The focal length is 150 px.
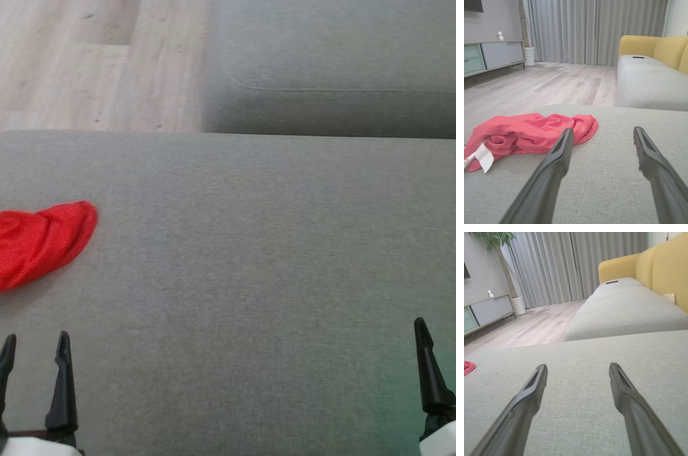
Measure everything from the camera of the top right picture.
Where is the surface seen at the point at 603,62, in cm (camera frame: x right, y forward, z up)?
(69.1, 383.3, 125.0)

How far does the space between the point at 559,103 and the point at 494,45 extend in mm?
1497

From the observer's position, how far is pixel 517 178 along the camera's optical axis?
0.866 ft

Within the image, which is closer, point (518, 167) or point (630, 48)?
point (518, 167)

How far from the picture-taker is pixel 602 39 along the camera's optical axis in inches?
142.86

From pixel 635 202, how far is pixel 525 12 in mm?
4418

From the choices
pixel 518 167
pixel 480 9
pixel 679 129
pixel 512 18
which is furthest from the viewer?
pixel 512 18

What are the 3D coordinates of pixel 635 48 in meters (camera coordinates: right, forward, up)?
(1.085, 2.691, 1.173)

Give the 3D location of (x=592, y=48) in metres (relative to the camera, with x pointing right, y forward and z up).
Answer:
(0.398, 3.758, 1.550)

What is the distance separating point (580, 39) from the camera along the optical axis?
374.9cm

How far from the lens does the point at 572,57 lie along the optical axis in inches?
156.29

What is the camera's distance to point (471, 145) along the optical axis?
345 mm

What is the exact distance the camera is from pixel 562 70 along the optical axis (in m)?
3.21

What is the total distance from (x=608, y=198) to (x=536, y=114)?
25.7 cm

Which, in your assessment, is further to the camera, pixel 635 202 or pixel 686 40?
pixel 686 40

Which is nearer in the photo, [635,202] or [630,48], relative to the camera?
[635,202]

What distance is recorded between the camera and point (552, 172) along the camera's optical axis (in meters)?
0.07

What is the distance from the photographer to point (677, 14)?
241.6 centimetres

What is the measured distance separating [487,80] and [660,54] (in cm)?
257.1

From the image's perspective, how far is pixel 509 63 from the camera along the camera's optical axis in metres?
2.67

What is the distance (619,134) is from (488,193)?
0.26 m

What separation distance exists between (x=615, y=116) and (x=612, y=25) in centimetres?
369.6

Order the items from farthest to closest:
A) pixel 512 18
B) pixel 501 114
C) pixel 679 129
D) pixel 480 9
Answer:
pixel 512 18 → pixel 480 9 → pixel 501 114 → pixel 679 129
